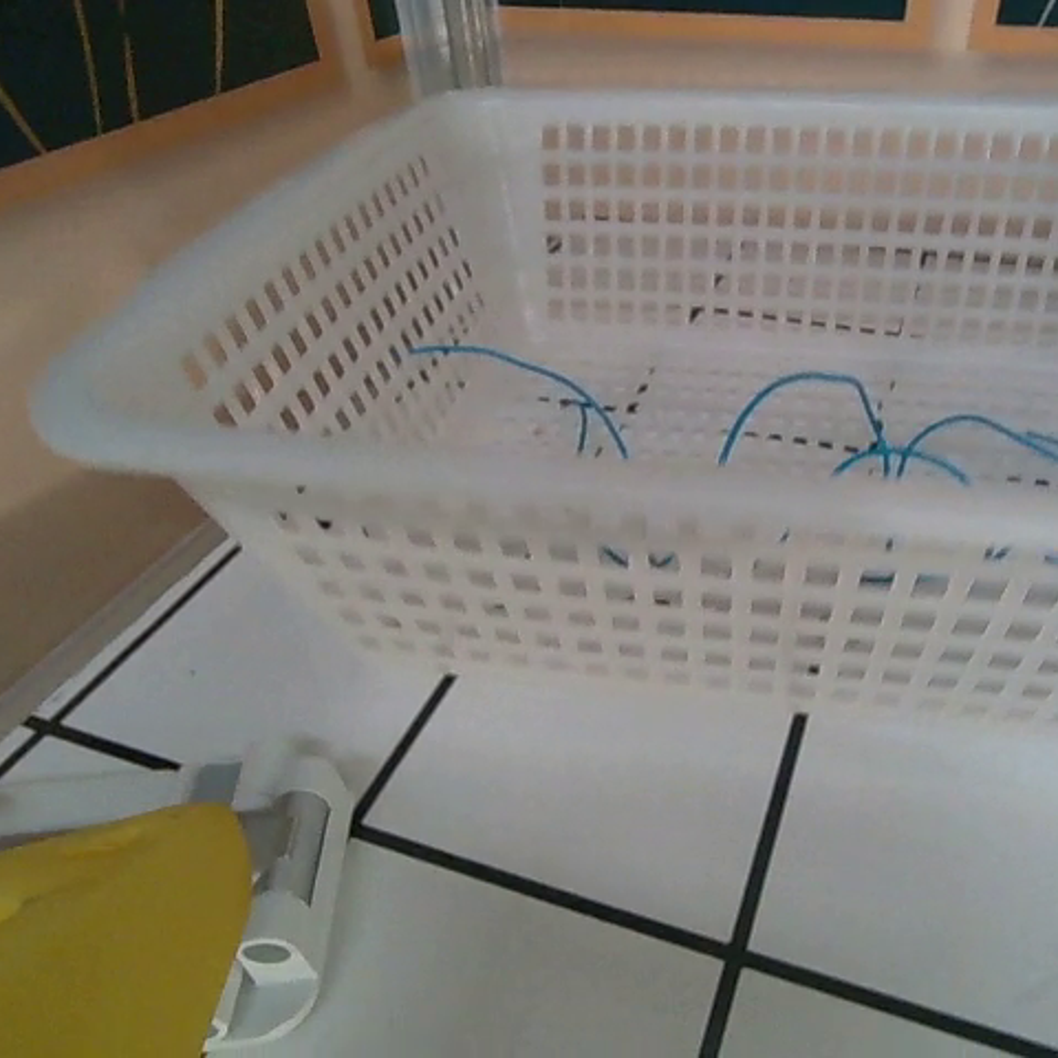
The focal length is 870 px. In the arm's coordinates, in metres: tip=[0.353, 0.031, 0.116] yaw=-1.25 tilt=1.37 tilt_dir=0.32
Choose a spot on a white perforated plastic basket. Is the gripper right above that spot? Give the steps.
White perforated plastic basket: pixel (624, 503)
Going straight down, the gripper lands: below the picture
Error right in the picture: about -0.009 m
Error up in the picture: about 0.069 m
Picture right, in the arm's axes = (cos(yaw), sin(yaw)) = (cos(-1.25), sin(-1.25)) = (0.315, -0.949)
Picture up, in the arm's axes = (-sin(yaw), cos(yaw)) = (0.949, 0.315)
Move = error right * picture right + error up * picture up = -0.009 * (0.315, -0.949) + 0.069 * (0.949, 0.315) = (0.063, 0.030) m
New position = tip + move = (0.353, 0.031) + (0.063, 0.030) = (0.416, 0.061) m
Length of the move = sqrt(0.063^2 + 0.030^2) = 0.070 m
Lined up (within 0.02 m)? 0.070 >= 0.02, so no
